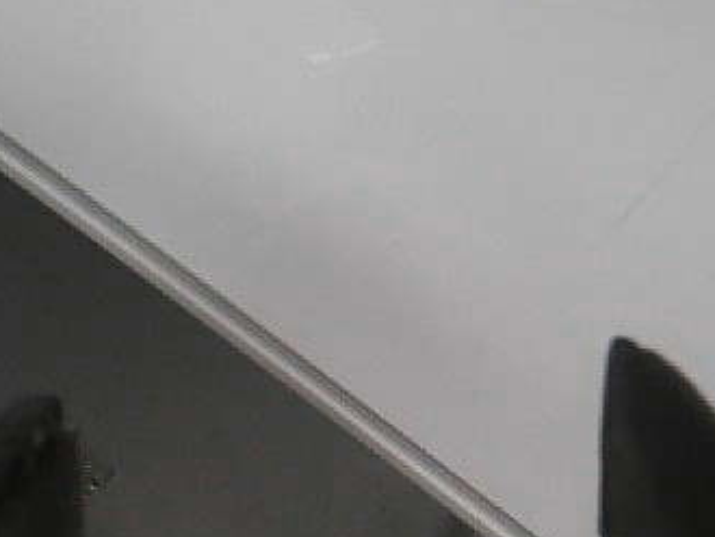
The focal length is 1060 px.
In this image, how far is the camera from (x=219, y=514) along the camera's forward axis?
110.8 centimetres

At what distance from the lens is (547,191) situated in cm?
35.1

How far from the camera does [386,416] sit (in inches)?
17.29

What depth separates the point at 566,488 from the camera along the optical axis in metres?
0.425

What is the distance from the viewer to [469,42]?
32.9cm

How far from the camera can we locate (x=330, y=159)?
374 mm

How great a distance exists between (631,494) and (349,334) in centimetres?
31.2

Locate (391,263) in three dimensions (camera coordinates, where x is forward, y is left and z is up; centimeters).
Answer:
(39.2, -1.2, 0.2)

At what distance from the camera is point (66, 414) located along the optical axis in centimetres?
107.9

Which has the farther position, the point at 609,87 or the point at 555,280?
the point at 555,280

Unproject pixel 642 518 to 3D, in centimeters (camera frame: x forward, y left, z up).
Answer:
(10.7, -2.8, -2.4)

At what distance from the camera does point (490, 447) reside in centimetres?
42.7

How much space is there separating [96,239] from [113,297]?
0.684 metres

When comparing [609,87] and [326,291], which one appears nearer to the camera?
[609,87]

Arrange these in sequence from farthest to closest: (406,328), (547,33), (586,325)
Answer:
(406,328) > (586,325) > (547,33)

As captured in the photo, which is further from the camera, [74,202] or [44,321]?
[44,321]

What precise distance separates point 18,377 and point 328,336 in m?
0.726

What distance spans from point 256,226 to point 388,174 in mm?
63

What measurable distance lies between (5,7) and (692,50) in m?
0.241

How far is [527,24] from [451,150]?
53mm

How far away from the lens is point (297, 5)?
13.44 inches

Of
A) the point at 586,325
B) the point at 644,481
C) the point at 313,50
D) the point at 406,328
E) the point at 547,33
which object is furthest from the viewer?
the point at 406,328

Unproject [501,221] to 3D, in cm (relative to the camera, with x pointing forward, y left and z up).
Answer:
(36.5, -4.9, 1.6)
